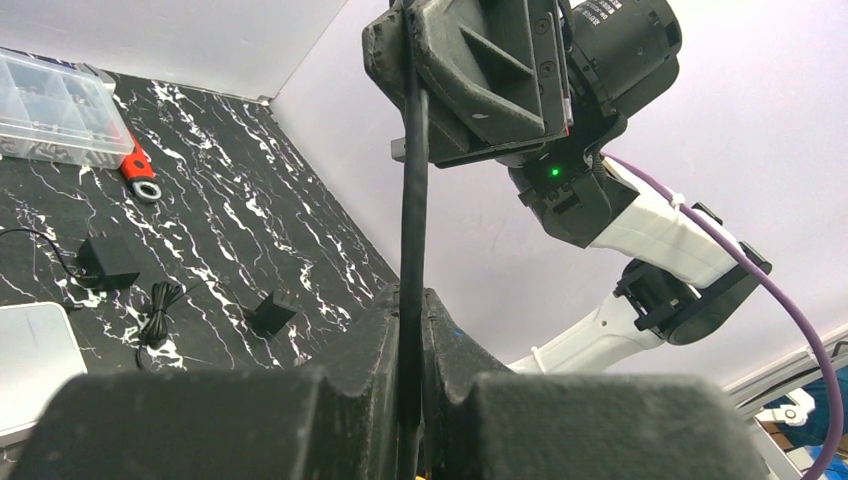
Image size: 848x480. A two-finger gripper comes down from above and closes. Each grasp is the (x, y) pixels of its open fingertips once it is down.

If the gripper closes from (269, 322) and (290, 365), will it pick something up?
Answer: No

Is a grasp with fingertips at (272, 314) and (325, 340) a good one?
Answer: No

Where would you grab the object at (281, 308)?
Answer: [[244, 300], [300, 327]]

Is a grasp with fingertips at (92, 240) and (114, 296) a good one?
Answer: Yes

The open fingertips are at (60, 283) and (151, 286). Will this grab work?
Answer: No

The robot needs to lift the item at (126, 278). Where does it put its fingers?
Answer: [[57, 271], [145, 271]]

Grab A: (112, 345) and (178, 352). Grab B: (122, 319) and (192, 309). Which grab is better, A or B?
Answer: B

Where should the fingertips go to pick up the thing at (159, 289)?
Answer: [[136, 313], [174, 319]]

